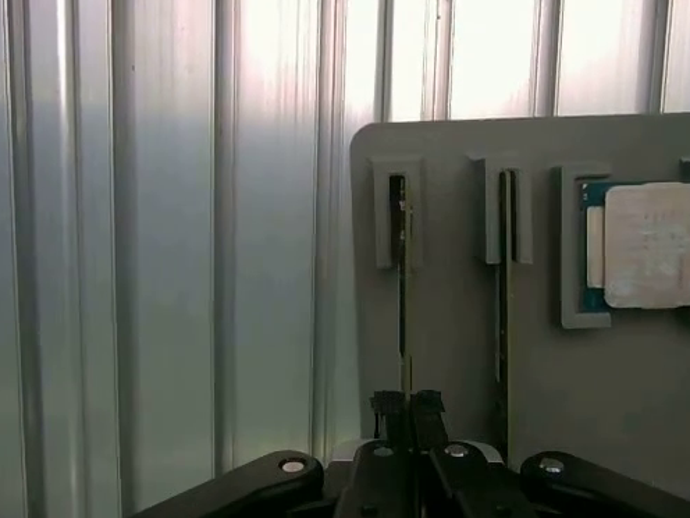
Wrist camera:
Could you estimate how far pixel (43, 265) is from the camera? Measure in cm. A rough figure will do.

Around 22 cm

Where along the depth axis is pixel (199, 173), counting from the camera? Measure in cm. A rough figure will do.

Around 21 cm

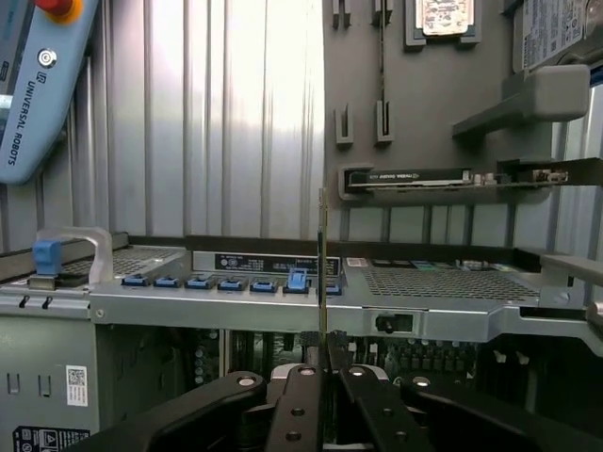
Could you estimate how far pixel (470, 299) is from the camera? Measure in cm. A rough figure will do.

Around 22 cm

Where along the depth axis is pixel (218, 63), counting from the camera? Measure in cm. A rough figure will do.

Around 36 cm

